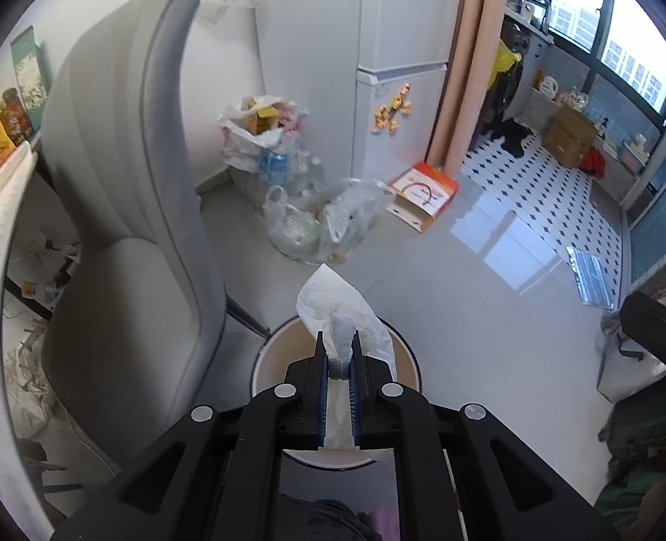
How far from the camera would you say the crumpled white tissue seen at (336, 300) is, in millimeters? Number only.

155

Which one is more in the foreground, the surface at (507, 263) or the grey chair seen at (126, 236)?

grey chair seen at (126, 236)

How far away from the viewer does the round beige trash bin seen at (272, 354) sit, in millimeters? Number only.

389

